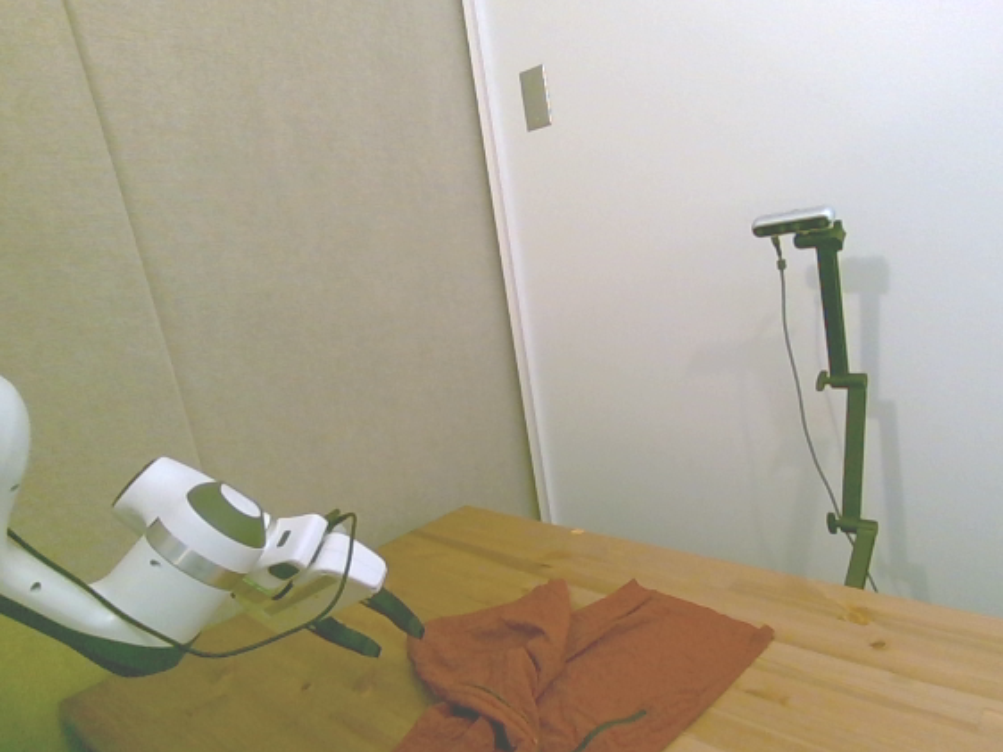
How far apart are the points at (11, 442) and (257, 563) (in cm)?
30.0
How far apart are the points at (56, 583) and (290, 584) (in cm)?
24.4
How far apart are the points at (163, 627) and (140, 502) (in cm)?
12.7
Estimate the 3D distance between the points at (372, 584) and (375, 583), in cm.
0.5
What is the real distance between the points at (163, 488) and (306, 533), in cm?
14.0
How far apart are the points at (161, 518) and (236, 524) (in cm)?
6.6
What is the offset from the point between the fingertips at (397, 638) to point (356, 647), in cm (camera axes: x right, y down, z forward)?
-5.2, 1.2, 0.5
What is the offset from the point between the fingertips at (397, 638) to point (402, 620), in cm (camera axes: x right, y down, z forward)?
1.8, -3.4, -4.6
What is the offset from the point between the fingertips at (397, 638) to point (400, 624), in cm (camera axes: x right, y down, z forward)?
1.6, -3.1, -4.9
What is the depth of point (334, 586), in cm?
76.3
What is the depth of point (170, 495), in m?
0.65
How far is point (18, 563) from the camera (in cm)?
51.3
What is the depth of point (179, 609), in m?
0.62
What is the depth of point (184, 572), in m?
0.62
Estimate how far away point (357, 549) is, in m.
0.76
